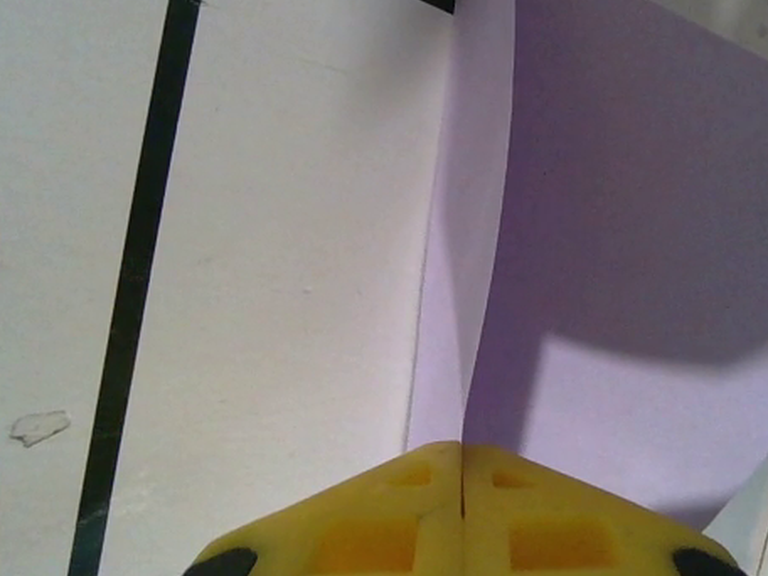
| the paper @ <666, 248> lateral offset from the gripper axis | 56 mm to the right. |
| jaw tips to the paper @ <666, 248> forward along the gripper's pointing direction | 85 mm. |
